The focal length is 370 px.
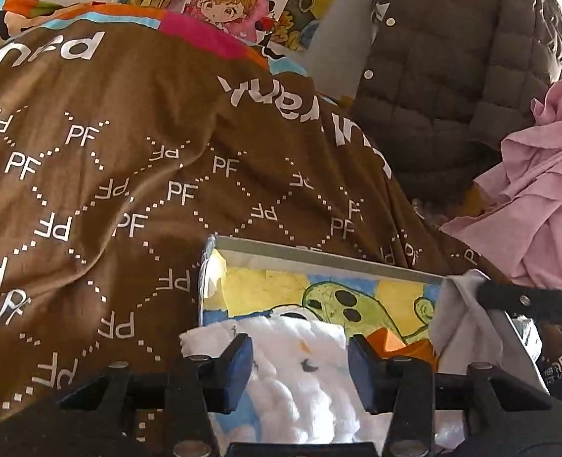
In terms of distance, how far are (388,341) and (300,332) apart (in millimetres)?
84

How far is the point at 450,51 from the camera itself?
0.655 m

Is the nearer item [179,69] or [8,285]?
[8,285]

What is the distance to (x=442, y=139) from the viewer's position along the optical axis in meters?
0.664

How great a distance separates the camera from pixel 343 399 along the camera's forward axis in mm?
184

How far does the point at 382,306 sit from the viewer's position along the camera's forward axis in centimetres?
40.2

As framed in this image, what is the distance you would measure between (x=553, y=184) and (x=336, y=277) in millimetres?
379

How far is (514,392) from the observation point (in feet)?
0.242

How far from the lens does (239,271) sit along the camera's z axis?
0.373 metres

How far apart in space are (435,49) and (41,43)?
2.373 feet

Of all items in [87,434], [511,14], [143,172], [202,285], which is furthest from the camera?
[511,14]

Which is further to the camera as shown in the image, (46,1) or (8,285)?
(46,1)

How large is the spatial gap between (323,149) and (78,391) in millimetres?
474

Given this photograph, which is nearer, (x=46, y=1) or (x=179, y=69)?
(x=179, y=69)

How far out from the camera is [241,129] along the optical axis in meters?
0.469

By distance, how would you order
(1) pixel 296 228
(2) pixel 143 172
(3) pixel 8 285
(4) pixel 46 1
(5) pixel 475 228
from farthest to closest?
(4) pixel 46 1 > (5) pixel 475 228 > (1) pixel 296 228 > (2) pixel 143 172 > (3) pixel 8 285

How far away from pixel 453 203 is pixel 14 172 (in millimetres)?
710

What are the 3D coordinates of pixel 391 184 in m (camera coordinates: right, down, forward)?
(0.166, -0.068, 0.541)

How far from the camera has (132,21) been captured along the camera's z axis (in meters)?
0.468

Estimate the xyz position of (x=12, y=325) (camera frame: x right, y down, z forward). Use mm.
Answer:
(-177, 59, 189)

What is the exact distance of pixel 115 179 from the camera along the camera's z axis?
0.346m

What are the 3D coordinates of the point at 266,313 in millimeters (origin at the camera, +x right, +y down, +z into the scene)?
(-14, 80, 342)

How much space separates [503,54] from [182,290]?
0.728 metres
